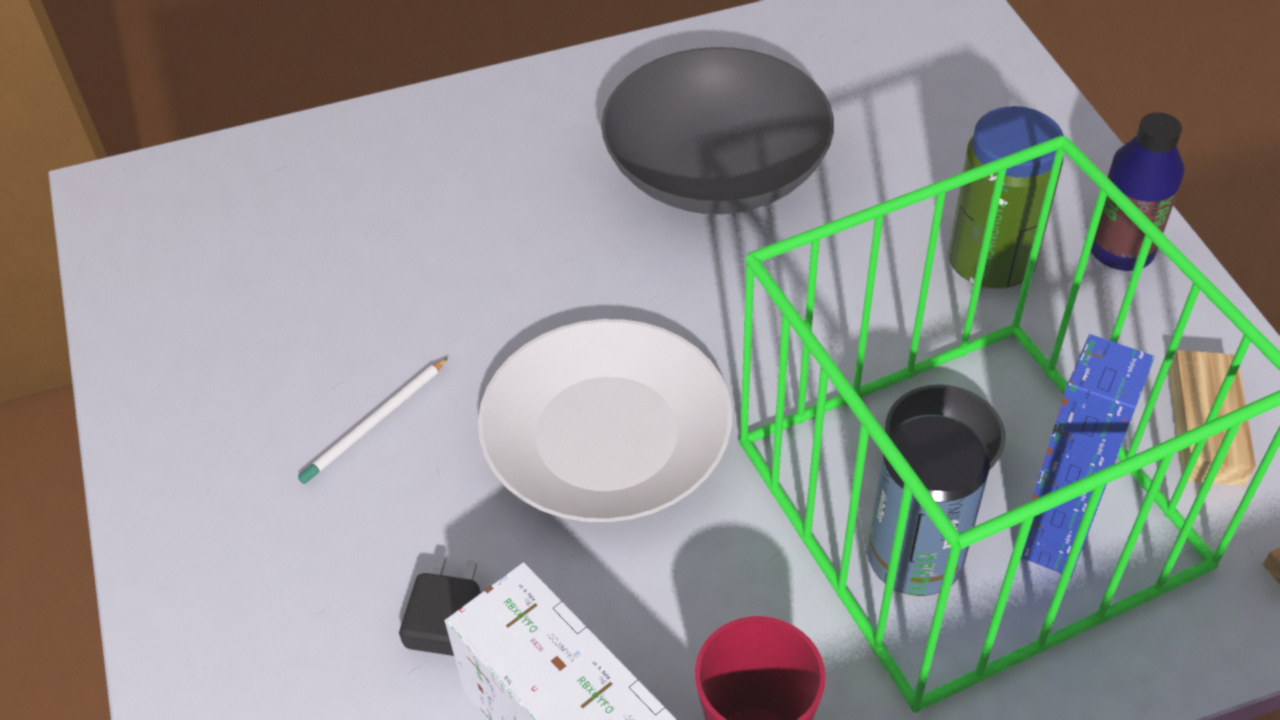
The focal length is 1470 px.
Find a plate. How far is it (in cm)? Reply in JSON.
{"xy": [605, 420], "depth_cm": 108.5}
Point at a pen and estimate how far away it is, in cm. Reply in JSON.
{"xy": [369, 422], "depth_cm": 108.6}
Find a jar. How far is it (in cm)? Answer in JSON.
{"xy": [1014, 201], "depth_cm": 107.8}
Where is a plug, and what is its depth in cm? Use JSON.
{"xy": [435, 607], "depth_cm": 96.6}
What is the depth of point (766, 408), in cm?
109.2
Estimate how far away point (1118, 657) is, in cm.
95.4
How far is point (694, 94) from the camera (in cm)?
128.8
